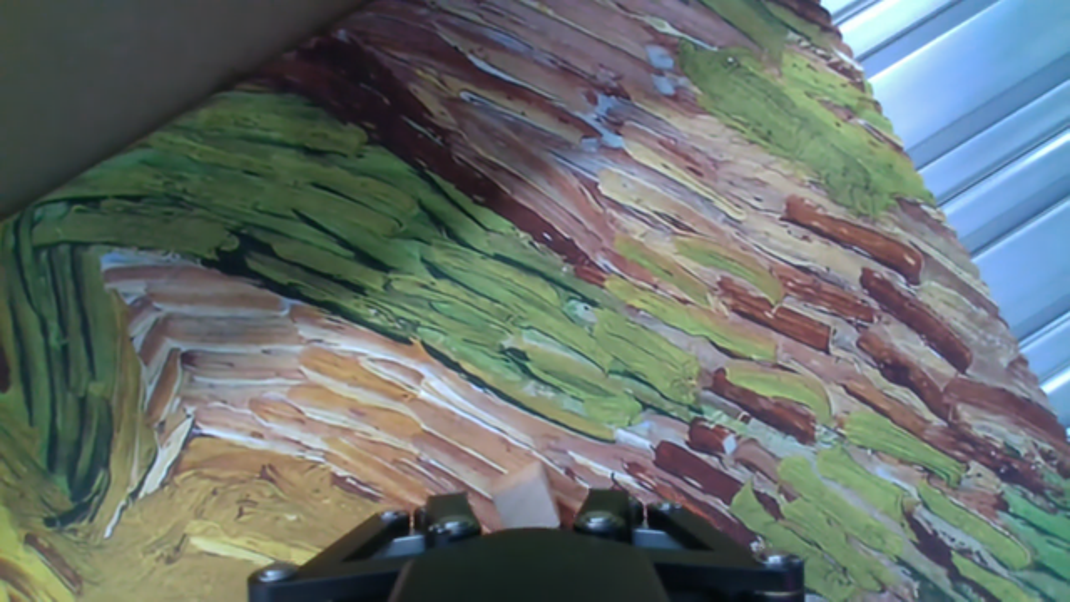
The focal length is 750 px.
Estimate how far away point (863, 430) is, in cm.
28.9
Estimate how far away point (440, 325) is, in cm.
28.3
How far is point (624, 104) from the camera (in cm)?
28.4
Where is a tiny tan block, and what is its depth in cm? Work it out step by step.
Location: (522, 494)
Endpoints: (498, 511), (550, 493)
Span in the image = sqrt((550 - 498)**2 + (511 - 493)**2) = 55 px
True span ~ 2.0 cm
Depth = focal length * true span / span in the image = 750 * 2.0 / 55 = 27.3 cm
